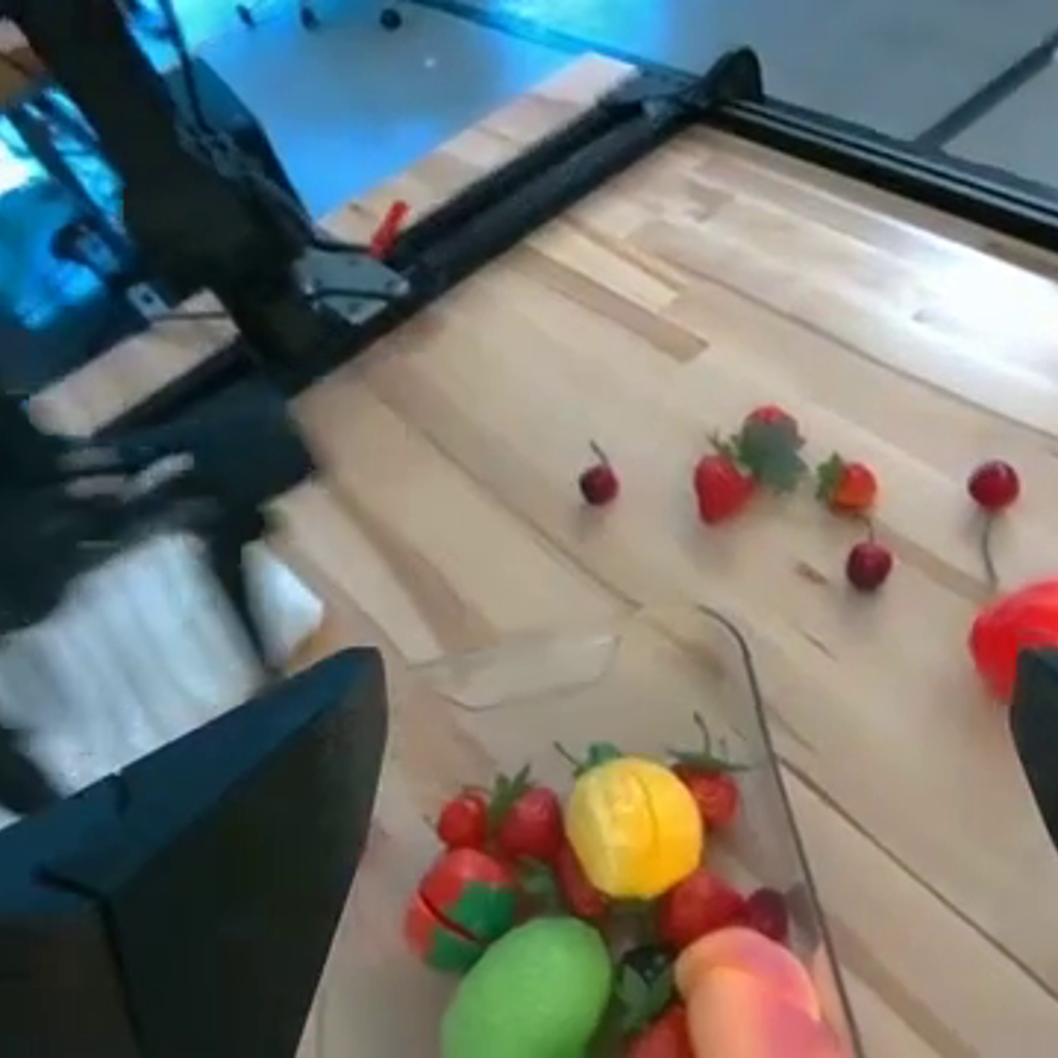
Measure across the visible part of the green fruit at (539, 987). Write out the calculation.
Physical size ≈ 5.4 cm
Edges: (459, 987), (609, 987)
Apparent size = 609 - 459 = 150 px
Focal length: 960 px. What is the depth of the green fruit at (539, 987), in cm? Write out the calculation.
Depth = focal length × physical size / apparent size = 960 × 5.4 / 150 = 34.6 cm
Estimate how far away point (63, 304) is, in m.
2.33
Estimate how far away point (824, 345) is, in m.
0.58
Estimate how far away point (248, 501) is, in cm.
30.0
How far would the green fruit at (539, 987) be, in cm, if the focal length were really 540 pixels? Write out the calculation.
Depth = focal length × physical size / apparent size = 540 × 5.4 / 150 = 19.4 cm
